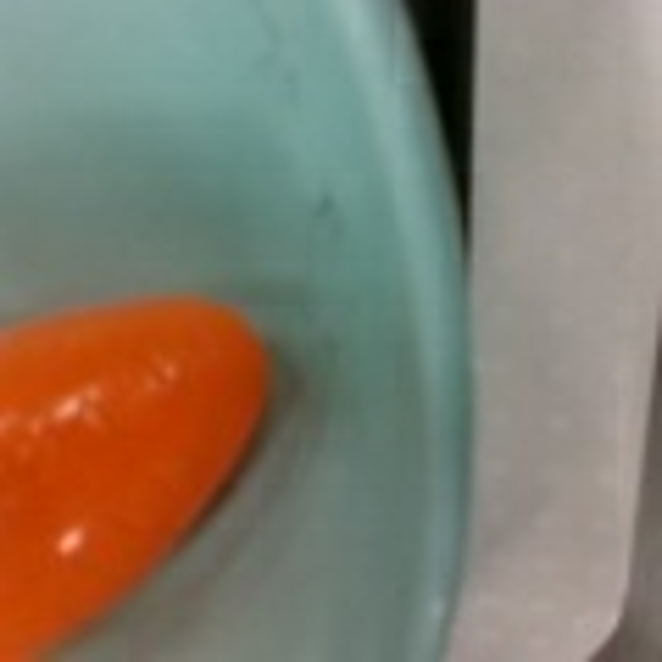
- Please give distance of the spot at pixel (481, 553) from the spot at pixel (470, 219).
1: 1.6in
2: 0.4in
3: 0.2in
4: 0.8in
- 1
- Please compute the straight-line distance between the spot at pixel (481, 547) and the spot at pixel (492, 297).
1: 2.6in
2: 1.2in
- 2
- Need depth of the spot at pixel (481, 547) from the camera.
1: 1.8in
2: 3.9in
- 2
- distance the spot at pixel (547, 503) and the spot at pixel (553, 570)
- 0.4in
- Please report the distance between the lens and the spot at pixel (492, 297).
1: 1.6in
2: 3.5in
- 2
